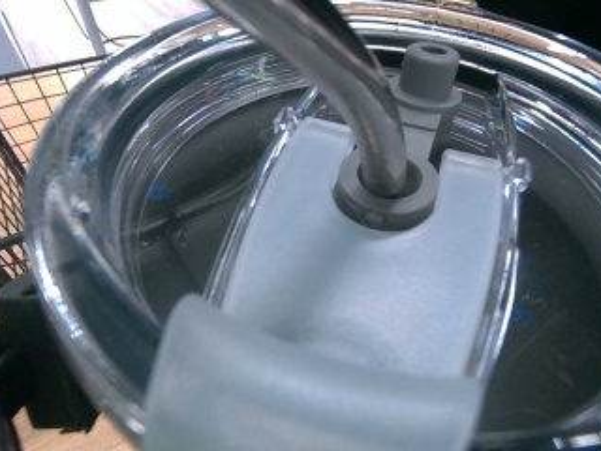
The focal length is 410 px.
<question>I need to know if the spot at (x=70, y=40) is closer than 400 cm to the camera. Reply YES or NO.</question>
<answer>YES</answer>
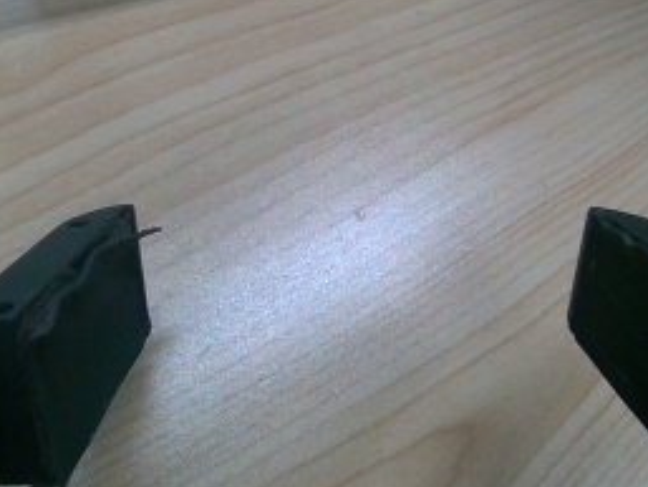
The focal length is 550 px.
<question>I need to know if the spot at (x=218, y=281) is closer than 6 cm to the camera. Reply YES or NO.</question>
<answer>NO</answer>
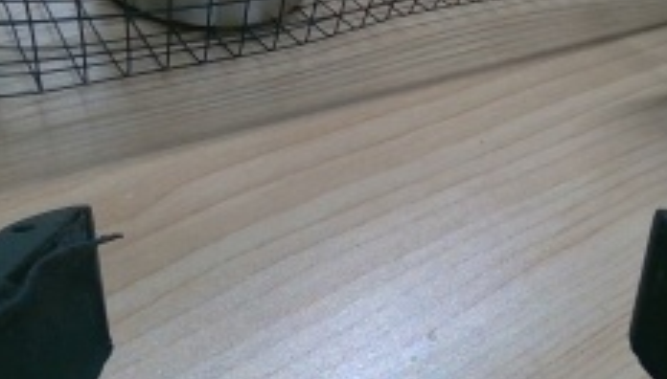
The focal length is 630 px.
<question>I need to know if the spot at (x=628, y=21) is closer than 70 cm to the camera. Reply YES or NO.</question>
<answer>YES</answer>
